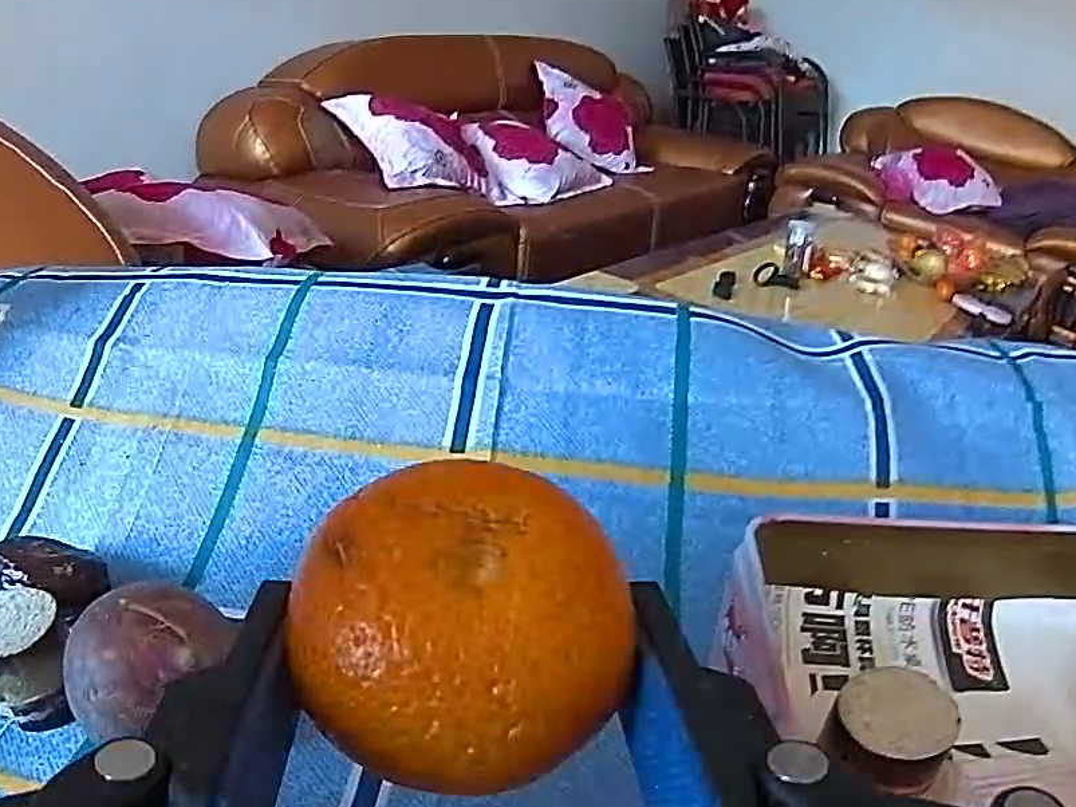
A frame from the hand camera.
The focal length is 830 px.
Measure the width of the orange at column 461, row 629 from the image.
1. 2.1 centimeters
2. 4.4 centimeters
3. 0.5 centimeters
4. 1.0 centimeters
2. 4.4 centimeters
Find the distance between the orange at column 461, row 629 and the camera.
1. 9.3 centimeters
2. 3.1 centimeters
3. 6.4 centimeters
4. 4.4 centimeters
1. 9.3 centimeters
